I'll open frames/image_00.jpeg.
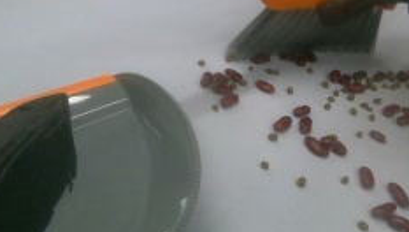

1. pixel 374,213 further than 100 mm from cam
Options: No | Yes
Yes
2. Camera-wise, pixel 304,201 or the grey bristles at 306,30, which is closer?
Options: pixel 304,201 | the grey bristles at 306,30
pixel 304,201
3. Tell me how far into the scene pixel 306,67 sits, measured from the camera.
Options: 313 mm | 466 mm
313 mm
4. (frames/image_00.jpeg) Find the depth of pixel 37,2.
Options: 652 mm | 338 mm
338 mm
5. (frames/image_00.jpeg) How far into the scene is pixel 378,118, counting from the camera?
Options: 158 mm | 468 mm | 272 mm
272 mm
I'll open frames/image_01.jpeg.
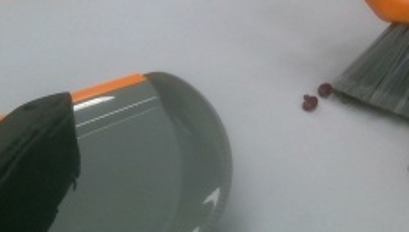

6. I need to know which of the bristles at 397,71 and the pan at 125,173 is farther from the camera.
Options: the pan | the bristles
the bristles
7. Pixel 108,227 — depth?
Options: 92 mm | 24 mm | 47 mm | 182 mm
182 mm
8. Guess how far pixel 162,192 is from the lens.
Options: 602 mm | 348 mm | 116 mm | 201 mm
201 mm
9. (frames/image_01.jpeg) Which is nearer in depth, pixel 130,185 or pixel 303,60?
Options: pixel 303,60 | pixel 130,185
pixel 130,185
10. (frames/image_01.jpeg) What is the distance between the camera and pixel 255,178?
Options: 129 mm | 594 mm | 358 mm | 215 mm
215 mm
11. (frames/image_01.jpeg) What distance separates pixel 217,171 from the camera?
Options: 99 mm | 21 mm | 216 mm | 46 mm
216 mm
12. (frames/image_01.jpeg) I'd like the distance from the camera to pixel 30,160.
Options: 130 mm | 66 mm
66 mm
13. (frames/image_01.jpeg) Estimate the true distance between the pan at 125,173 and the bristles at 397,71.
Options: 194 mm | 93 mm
194 mm
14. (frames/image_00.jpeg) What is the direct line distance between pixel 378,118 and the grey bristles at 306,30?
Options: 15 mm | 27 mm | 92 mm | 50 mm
92 mm
